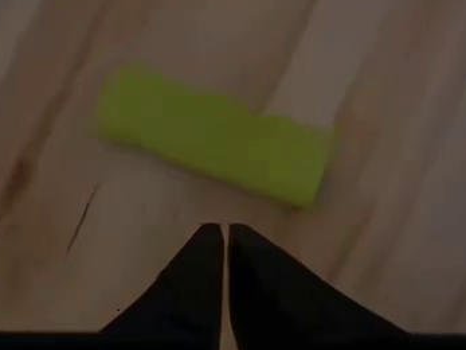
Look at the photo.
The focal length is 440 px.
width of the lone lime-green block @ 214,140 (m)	0.027
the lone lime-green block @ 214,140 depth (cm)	14.3
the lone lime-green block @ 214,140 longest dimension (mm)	78
